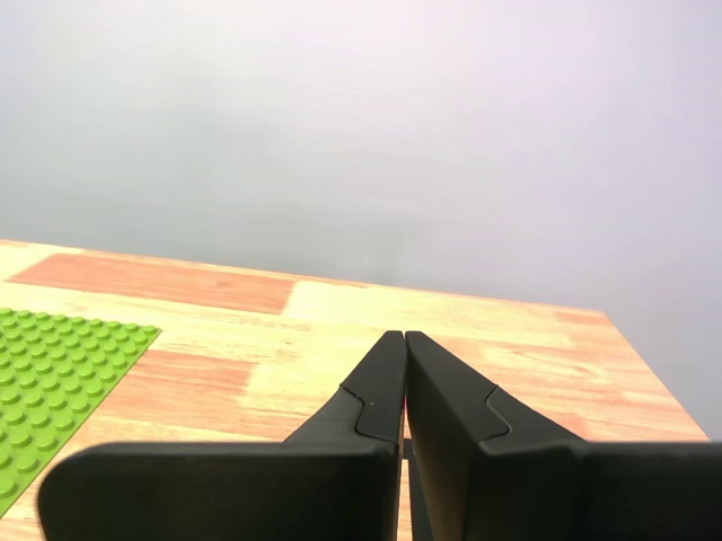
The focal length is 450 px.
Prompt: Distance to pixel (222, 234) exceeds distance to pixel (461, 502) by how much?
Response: 101.9 centimetres.

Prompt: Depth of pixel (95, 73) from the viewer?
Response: 93.4 centimetres.

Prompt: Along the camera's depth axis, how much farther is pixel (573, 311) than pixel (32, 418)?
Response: 22.6 centimetres.

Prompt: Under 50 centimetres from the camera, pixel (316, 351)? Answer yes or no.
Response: Yes.

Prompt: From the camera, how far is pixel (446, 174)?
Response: 98.3 centimetres.

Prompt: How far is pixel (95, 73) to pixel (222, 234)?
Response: 42.7 centimetres.

